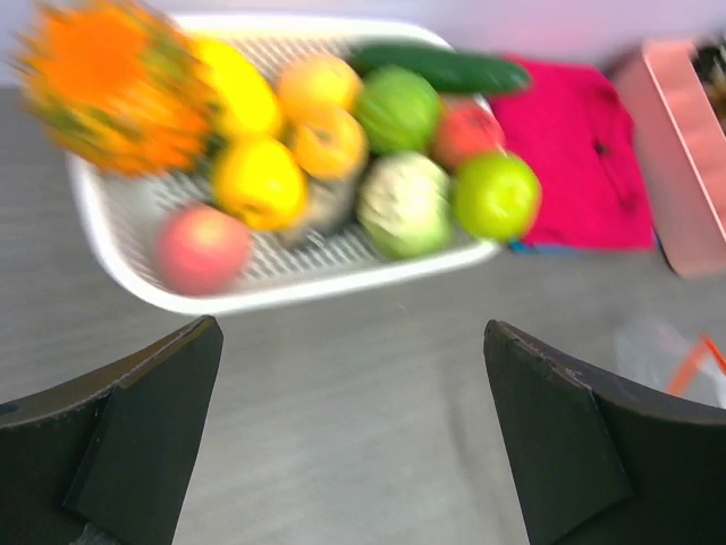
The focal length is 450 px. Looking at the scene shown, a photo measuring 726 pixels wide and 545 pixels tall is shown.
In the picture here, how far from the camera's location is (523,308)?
0.503 metres

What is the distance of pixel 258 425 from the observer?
1.259ft

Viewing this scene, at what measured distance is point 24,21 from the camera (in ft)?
1.103

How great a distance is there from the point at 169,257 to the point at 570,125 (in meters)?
0.486

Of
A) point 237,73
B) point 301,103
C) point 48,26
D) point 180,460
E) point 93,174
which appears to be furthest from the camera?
point 301,103

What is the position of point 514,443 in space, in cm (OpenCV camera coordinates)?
(4.1, 4.6, 12.2)

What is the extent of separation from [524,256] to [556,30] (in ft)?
0.863

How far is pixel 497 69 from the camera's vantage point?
0.400 m

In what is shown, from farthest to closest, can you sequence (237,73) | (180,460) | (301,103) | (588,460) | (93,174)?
(301,103) → (237,73) → (93,174) → (180,460) → (588,460)

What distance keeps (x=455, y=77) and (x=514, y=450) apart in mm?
364

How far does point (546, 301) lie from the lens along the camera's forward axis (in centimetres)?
51.6

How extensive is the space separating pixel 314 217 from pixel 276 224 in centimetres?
3.5

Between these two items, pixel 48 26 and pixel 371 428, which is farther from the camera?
pixel 371 428

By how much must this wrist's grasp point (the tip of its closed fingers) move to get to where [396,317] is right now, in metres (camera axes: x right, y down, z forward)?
(0.036, 0.024, 0.301)

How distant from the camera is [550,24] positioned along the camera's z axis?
497mm

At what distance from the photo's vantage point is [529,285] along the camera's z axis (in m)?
0.513

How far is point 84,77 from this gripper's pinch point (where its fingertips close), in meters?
0.202

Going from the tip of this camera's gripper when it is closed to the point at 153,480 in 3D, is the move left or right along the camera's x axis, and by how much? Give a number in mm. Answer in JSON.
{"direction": "left", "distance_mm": 45}

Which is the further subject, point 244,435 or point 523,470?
point 244,435

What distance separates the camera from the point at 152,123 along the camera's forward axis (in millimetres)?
248

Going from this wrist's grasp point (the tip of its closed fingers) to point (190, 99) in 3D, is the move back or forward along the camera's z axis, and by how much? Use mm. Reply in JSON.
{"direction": "forward", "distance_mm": 114}

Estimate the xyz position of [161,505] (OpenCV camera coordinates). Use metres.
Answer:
(-0.048, 0.055, 0.105)

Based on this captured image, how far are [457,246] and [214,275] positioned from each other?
20.9 centimetres

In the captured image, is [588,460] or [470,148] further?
[470,148]

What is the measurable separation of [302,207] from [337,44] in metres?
0.163

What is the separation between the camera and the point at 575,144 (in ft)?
1.793

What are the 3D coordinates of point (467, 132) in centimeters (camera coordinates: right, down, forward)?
(9.0, -12.3, 38.4)
